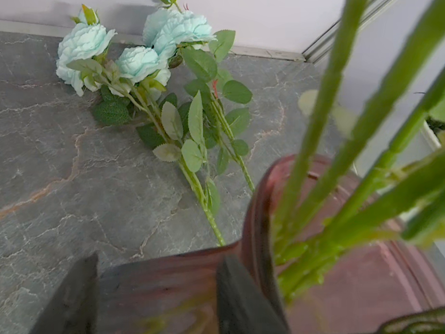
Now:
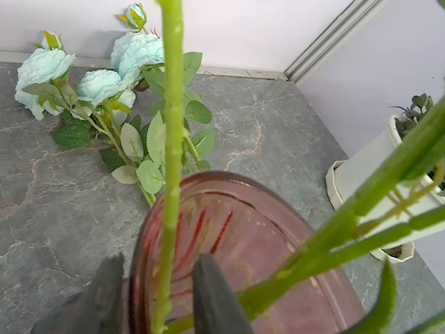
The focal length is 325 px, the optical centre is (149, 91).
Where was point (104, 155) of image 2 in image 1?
[141, 132]
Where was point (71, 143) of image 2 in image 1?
[111, 119]
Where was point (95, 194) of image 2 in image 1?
[135, 170]
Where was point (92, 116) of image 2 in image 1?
[131, 93]
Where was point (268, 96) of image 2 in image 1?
[289, 77]
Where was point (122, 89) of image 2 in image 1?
[160, 67]
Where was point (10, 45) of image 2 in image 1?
[44, 18]
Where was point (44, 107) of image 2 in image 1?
[84, 83]
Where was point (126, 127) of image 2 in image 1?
[167, 106]
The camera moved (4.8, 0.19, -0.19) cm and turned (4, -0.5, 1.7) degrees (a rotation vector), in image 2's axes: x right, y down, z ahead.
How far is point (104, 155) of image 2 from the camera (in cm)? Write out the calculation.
Same point in image 1: (141, 132)
Lens distortion: small
Without the rotation = (141, 132) rotated by (-4, 0.5, -1.7) degrees = (145, 155)
Parallax in x = 145 - 104 = 41 px
Pixels from centre = 145 - 149 = -4 px
Depth = (focal length * move right - pixels from centre * move ahead) / parallax = (325 * 4.8 - (-4) * (-0.19)) / 41 = (1560 - 0.76) / 41 = 1559.24 / 41 = 38.0 cm
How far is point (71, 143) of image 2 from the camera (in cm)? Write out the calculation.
Same point in image 1: (111, 119)
Lens distortion: small
Without the rotation = (111, 119) rotated by (-4, 0.5, -1.7) degrees = (115, 143)
Parallax in x = 115 - 71 = 44 px
Pixels from centre = 115 - 149 = -34 px
Depth = (focal length * move right - pixels from centre * move ahead) / parallax = (325 * 4.8 - (-34) * (-0.19)) / 44 = (1560 - 6.46) / 44 = 1553.54 / 44 = 35.3 cm
